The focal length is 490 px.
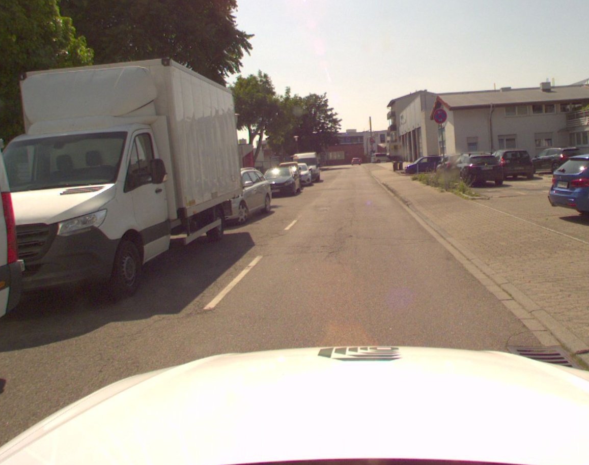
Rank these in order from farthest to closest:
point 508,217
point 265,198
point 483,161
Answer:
point 483,161
point 265,198
point 508,217

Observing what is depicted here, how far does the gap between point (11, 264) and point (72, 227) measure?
163cm

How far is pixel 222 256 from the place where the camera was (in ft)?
29.4

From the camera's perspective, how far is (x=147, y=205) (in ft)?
23.1

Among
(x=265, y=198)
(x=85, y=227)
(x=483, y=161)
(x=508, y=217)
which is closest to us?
(x=85, y=227)

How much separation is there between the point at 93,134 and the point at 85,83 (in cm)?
103

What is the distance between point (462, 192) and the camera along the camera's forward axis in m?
16.8

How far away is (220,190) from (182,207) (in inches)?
87.5

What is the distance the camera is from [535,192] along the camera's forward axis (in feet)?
53.8

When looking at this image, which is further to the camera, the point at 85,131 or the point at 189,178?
the point at 189,178

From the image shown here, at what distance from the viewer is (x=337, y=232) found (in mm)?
10603

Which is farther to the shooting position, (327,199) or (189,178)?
(327,199)

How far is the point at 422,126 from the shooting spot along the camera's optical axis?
5843 centimetres

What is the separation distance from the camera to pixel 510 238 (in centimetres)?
833

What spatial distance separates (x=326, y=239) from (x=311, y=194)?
13.8m

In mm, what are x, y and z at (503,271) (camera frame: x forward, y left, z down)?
(6353, -2770, 507)

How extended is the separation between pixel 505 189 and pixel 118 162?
14.9 m

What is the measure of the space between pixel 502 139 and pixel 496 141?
5077mm

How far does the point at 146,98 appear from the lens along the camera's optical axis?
743 cm

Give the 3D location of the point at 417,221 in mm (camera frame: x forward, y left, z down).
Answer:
(11899, -3061, -285)

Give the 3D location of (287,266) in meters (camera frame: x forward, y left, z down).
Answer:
(7.63, 0.06, 0.47)

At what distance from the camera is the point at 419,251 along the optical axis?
8.08 meters

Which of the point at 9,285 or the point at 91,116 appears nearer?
the point at 9,285
